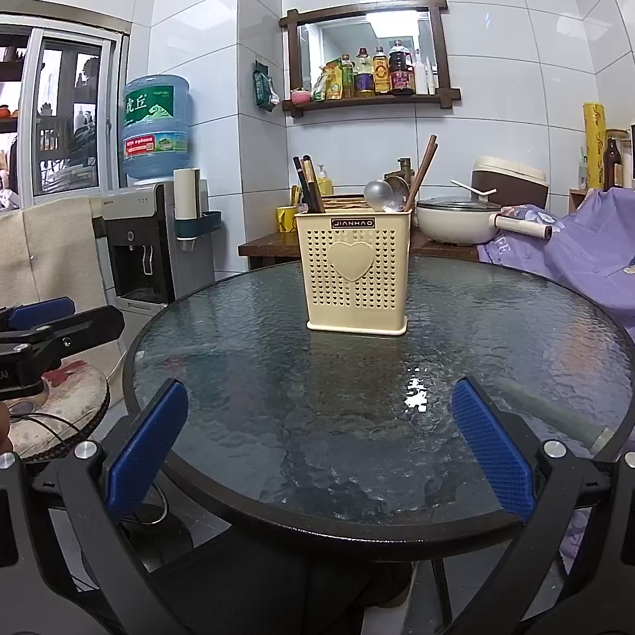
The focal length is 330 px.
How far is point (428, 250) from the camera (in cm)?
93.4
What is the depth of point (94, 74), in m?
0.938
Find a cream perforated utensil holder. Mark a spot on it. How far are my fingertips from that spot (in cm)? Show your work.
Where the fingertips would meet: at (321, 376), depth ≈ 12.9 cm
Cream perforated utensil holder: at (352, 250), depth ≈ 40.2 cm
Forward = object depth − fingertip depth = 40.2 − 12.9 = 27.3 cm
Right of the fingertips ≈ 4.1 cm
Down from the fingertips ≈ -7.8 cm
Total distance = √(forward² + right² + down²) = √(27.3² + 4.1² + (-7.8)²) = 28.7 cm
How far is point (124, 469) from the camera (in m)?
0.065
